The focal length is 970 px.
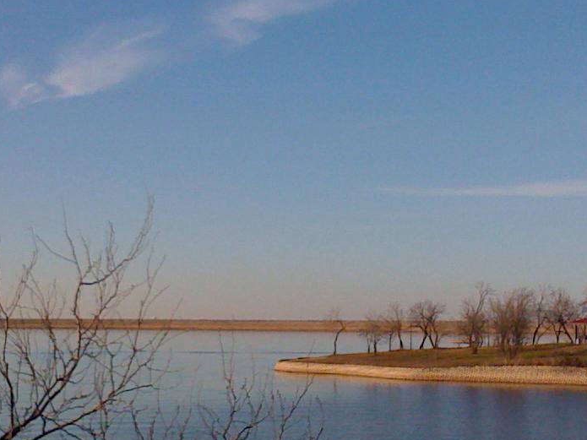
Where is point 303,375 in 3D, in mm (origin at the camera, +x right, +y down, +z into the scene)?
(759, 11556, 70846)

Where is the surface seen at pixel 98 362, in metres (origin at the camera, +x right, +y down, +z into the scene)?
(-1.23, 0.90, 6.05)

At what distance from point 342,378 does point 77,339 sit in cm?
6720

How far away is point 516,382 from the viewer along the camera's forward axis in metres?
66.8

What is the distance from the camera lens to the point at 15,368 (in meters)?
6.04

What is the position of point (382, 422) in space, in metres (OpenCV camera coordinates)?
(3.34, 7.63, 35.72)

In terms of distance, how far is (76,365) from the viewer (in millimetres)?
5948

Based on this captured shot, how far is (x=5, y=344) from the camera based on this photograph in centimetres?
581

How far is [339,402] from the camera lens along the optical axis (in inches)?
1799

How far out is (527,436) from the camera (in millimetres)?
33267

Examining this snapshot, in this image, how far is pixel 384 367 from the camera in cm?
7672

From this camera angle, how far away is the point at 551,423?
38422 mm

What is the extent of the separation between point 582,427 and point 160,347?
111 ft

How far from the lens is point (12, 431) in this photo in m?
5.90
